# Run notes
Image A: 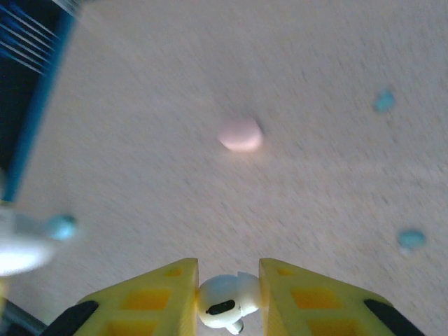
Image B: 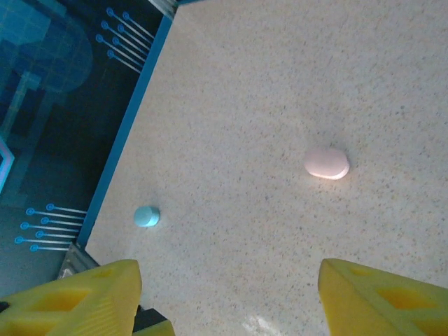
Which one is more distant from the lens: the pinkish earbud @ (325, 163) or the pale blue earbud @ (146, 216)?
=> That's the pale blue earbud.
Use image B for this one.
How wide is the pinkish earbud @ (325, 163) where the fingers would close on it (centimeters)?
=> 6 cm wide.
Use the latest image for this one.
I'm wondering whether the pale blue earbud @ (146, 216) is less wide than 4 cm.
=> No.
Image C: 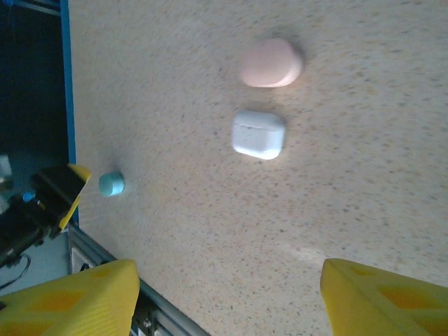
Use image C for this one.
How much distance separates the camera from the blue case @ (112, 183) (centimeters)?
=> 48 cm from the camera.
